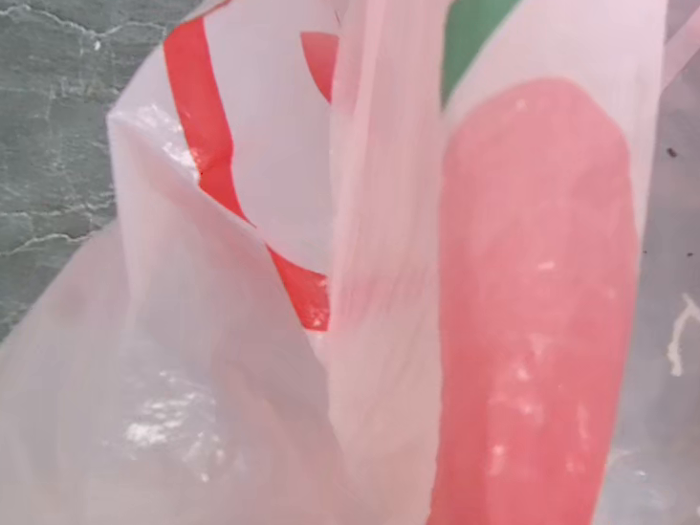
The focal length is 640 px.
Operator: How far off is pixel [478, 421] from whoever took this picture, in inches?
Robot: 2.3 in
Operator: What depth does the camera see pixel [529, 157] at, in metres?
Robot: 0.063 m
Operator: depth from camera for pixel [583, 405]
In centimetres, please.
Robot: 6.0 cm
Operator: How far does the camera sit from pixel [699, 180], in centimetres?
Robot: 19.6 cm
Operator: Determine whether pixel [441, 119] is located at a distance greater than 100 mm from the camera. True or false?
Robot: false
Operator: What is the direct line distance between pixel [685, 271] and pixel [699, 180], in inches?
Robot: 1.2 in
